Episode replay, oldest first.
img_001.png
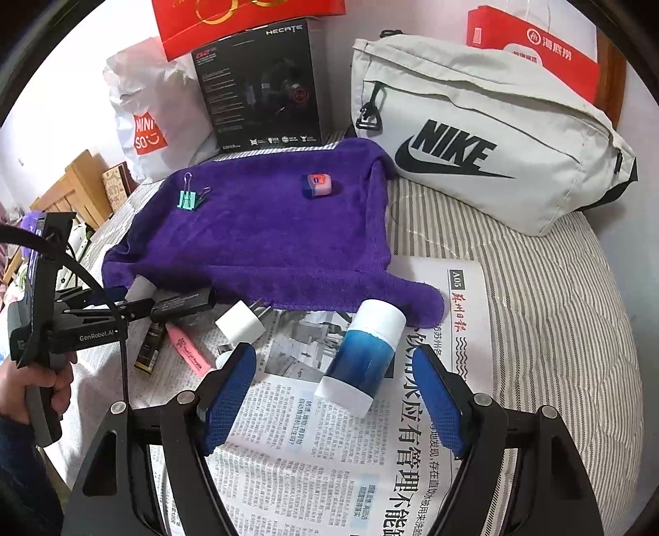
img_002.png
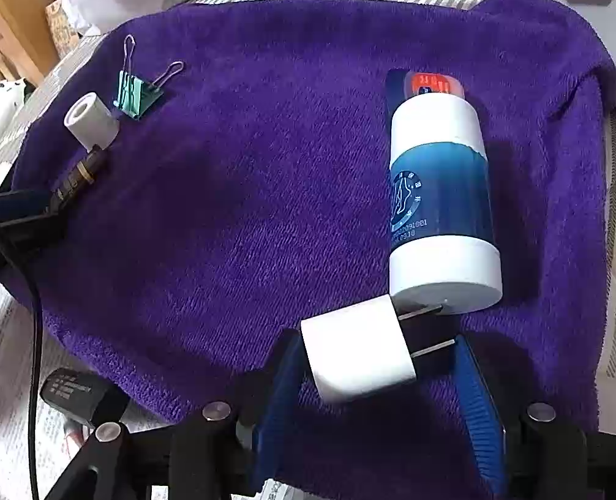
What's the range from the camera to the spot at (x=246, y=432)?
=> 7.1 cm
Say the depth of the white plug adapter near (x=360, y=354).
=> 10.2 cm
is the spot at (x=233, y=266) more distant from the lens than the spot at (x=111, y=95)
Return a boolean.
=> False
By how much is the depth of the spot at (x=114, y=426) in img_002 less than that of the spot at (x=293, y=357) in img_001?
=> 11.3 cm
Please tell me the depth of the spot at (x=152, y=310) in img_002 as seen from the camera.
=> 15.7 cm
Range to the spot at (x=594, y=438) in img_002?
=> 5.7 cm
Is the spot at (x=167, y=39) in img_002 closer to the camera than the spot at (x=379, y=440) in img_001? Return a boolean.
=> False
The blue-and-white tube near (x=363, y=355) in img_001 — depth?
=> 14.9 cm
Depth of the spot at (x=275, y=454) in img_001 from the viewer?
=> 13.8 cm
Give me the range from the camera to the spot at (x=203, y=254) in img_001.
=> 25.6 cm
